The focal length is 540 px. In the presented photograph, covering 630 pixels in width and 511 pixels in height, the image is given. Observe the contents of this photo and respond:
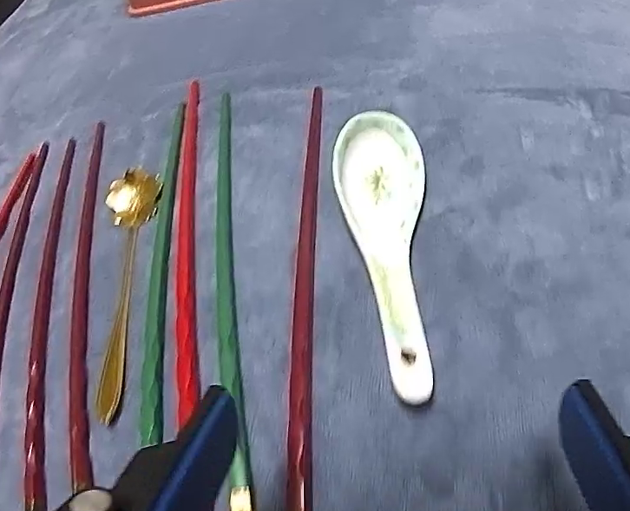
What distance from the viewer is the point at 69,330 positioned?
219 mm

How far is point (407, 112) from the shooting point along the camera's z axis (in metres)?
0.246

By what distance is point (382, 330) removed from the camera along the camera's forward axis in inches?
7.41

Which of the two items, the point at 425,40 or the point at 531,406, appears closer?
the point at 531,406

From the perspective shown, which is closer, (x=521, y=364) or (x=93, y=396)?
(x=521, y=364)

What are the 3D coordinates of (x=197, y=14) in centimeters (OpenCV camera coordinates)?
(-8.7, -16.7, 34.6)

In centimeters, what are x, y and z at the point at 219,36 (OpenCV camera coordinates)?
(-6.5, -13.9, 32.2)

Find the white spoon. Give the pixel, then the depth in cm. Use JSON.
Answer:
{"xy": [388, 229], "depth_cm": 19.9}

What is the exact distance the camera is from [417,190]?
0.208 m

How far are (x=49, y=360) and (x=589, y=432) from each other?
0.210 metres

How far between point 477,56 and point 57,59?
308mm

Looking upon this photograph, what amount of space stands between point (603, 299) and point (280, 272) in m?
0.123

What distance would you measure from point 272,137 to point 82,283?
11.2 centimetres

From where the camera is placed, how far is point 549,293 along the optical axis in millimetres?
180

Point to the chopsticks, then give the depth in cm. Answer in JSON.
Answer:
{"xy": [180, 281], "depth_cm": 21.3}

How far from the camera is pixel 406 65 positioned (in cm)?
26.6

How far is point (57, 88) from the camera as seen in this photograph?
33.7 centimetres

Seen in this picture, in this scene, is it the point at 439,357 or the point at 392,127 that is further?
the point at 392,127

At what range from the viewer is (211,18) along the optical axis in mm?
338
